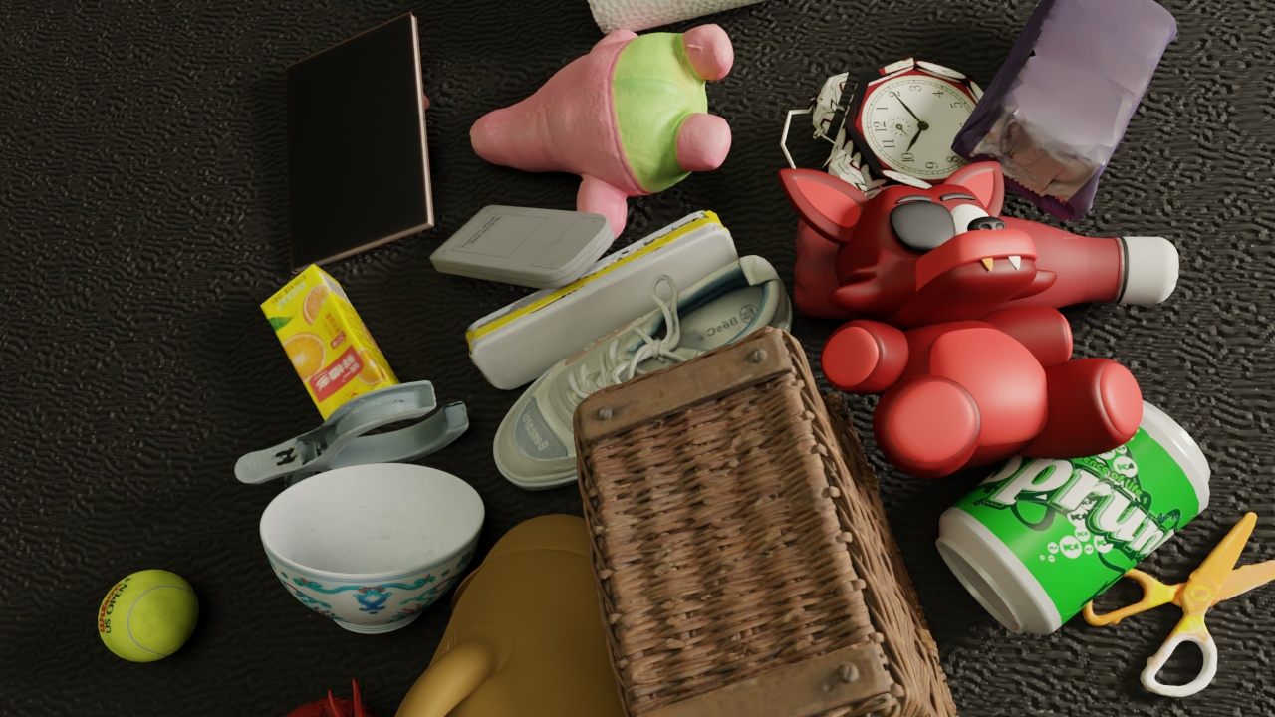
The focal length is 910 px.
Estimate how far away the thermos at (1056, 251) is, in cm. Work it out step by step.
Edge pixels: (794, 271), (1177, 261)
True size across the view ≈ 25.7 cm
Apparent size = sqrt((1177 - 794)^2 + (271 - 261)^2) = 383 px
Depth = focal length * true size / apparent size = 910 * 25.7 / 383 = 61.1 cm
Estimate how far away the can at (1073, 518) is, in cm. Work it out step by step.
Edge pixels: (974, 599), (1183, 428)
True size across the view ≈ 15.9 cm
Apparent size = sqrt((1183 - 974)^2 + (599 - 428)^2) = 270 px
Depth = focal length * true size / apparent size = 910 * 15.9 / 270 = 53.6 cm
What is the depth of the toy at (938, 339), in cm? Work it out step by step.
Edge pixels: (795, 291), (1123, 294)
True size across the view ≈ 18.6 cm
Apparent size = sqrt((1123 - 795)^2 + (294 - 291)^2) = 328 px
Depth = focal length * true size / apparent size = 910 * 18.6 / 328 = 51.6 cm
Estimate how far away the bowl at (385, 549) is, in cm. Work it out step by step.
Edge pixels: (260, 524), (483, 524)
True size across the view ≈ 15.3 cm
Apparent size = 483 - 260 = 223 px
Depth = focal length * true size / apparent size = 910 * 15.3 / 223 = 62.4 cm
